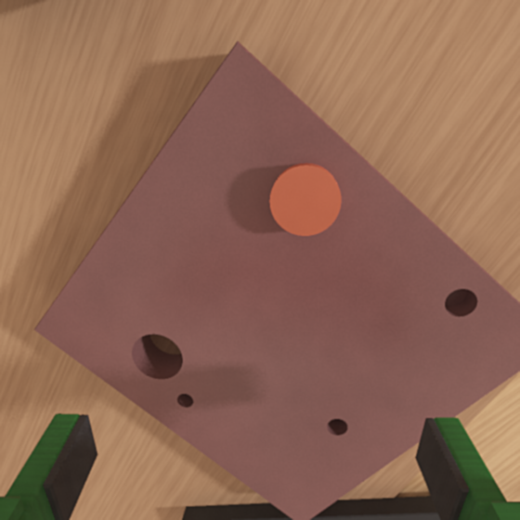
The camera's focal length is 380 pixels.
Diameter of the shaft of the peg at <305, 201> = 21 mm
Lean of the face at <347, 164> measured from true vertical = 90 degrees
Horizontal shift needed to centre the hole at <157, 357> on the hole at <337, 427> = 73 mm
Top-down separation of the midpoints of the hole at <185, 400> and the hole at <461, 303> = 106 mm
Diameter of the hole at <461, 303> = 10 mm
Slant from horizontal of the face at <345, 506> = 90 degrees
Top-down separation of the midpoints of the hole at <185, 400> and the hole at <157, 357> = 21 mm
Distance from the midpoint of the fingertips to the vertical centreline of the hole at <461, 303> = 68 mm
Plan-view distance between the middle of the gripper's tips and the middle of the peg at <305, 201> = 61 mm
